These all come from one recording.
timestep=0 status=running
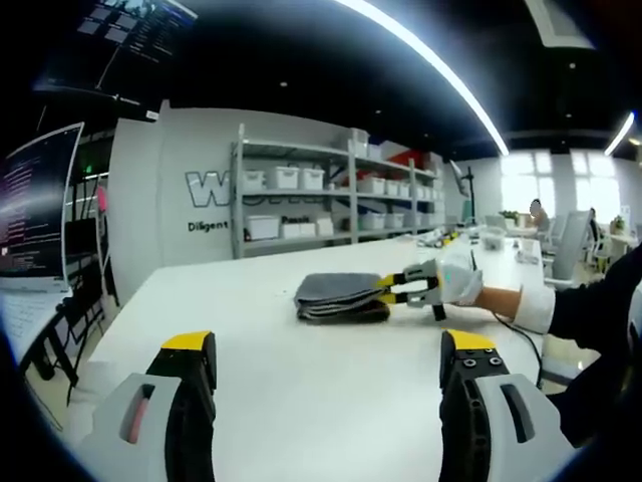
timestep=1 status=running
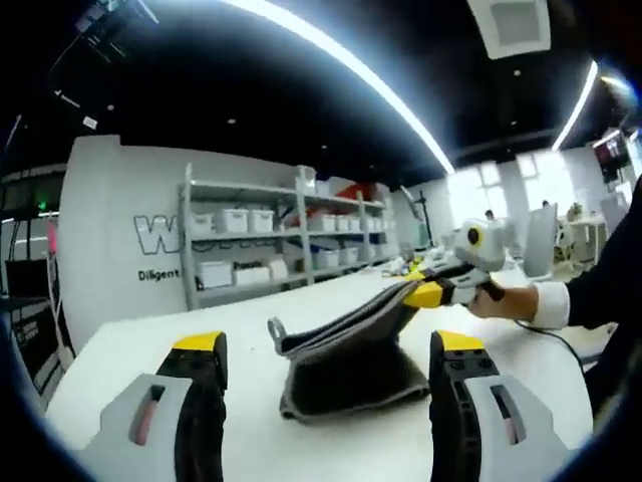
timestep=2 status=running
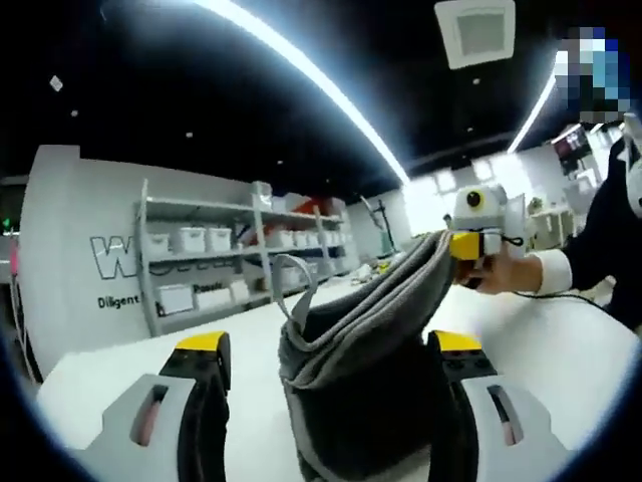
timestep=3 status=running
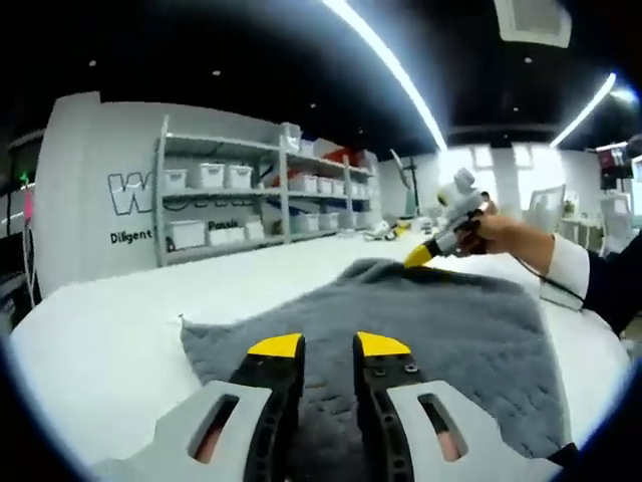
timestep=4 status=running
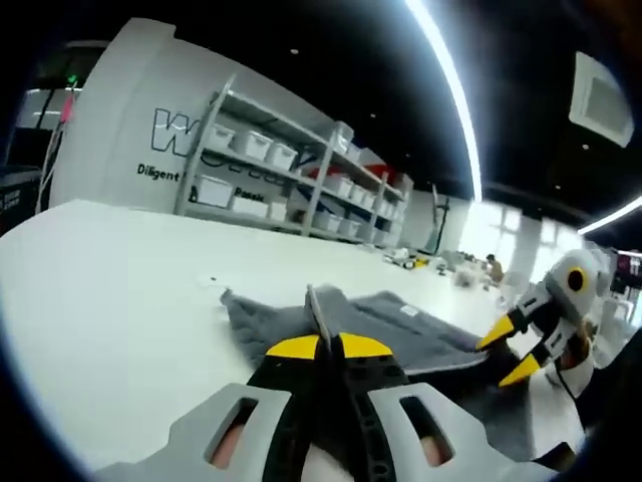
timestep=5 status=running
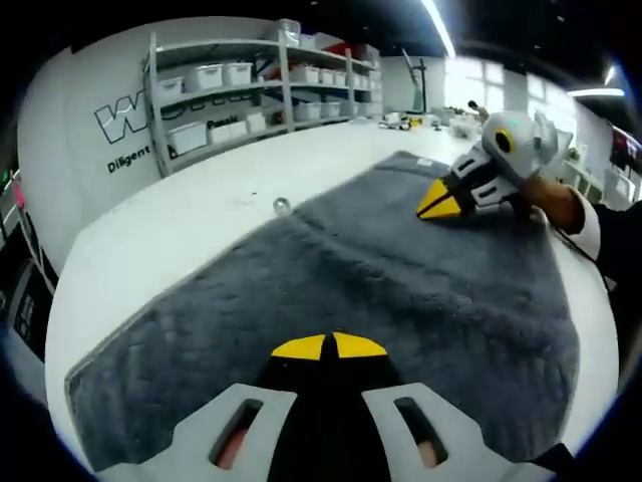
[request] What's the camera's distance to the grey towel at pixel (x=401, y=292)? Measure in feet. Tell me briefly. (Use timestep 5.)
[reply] Depth: 0.5 feet.
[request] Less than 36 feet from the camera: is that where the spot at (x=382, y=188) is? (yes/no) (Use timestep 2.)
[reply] yes
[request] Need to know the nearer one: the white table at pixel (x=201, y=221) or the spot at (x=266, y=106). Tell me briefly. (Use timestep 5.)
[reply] The white table at pixel (x=201, y=221).
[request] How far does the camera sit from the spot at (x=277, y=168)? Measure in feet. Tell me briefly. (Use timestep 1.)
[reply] Approximately 11.3 feet.
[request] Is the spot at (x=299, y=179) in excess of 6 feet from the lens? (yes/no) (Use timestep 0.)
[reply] yes
